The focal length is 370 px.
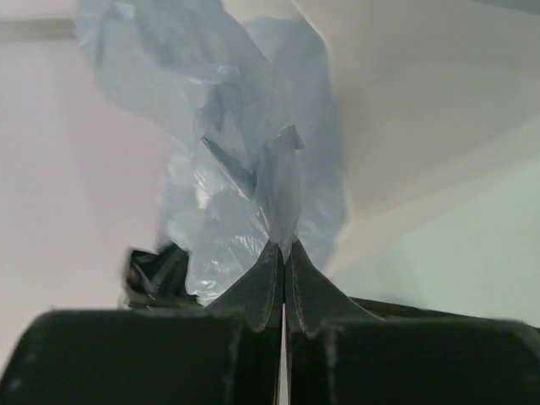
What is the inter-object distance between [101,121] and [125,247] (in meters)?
0.266

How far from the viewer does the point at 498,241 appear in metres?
0.426

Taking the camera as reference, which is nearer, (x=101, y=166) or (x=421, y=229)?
(x=421, y=229)

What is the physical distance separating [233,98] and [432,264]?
1.573ft

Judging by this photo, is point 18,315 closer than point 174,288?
No

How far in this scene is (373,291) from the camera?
0.703 m

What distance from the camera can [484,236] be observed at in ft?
1.446

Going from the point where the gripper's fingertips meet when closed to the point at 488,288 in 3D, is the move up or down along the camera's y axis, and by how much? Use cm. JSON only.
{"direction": "down", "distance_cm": 9.5}

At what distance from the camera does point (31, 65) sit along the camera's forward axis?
0.744m

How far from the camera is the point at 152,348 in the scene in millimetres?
31

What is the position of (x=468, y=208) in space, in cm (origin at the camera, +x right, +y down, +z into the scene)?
(25.6, 0.8, 45.3)

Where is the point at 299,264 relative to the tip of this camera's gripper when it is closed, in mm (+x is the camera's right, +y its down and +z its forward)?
(3, 2, -41)

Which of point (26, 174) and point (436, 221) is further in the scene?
point (26, 174)

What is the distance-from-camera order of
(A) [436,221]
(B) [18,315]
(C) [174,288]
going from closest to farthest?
(C) [174,288], (A) [436,221], (B) [18,315]

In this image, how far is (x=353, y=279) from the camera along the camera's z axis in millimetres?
765

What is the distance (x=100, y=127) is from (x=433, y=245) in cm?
67.4

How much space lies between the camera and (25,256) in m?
0.686

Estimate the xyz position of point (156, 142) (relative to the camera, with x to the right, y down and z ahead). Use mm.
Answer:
(-244, -130, 798)

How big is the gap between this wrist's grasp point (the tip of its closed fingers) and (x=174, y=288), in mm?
262

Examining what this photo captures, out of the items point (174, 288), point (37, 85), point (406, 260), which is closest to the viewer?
point (174, 288)

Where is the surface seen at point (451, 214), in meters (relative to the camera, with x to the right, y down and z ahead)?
(0.247, 0.017, 0.480)

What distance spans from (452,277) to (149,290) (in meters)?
0.405

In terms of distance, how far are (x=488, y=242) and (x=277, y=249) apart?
414 mm

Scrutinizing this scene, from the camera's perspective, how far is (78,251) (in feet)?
2.348

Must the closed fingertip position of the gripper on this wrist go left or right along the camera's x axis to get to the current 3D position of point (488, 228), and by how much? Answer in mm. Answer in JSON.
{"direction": "right", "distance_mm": 264}

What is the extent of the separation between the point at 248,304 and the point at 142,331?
0.164 ft

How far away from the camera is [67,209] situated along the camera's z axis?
0.722 meters
